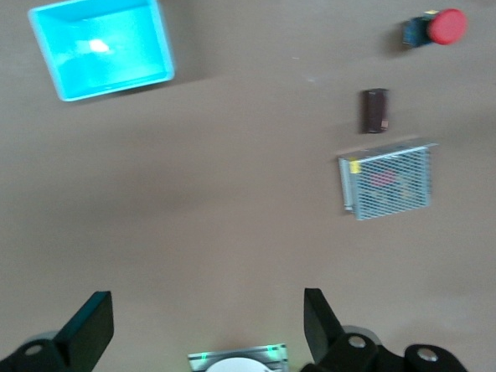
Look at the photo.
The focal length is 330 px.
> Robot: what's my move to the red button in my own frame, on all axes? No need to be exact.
right: 0.26m; up: 0.21m; forward: 0.23m
